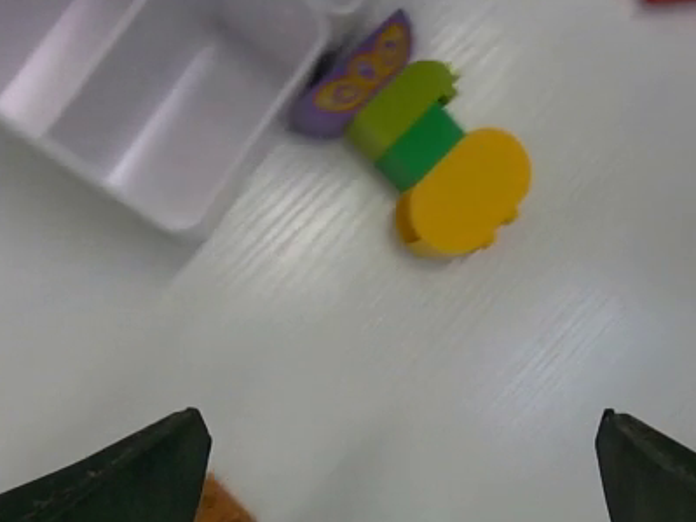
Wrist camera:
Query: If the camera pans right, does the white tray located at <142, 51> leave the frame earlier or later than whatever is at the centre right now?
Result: Earlier.
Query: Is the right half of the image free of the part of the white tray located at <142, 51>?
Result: Yes.
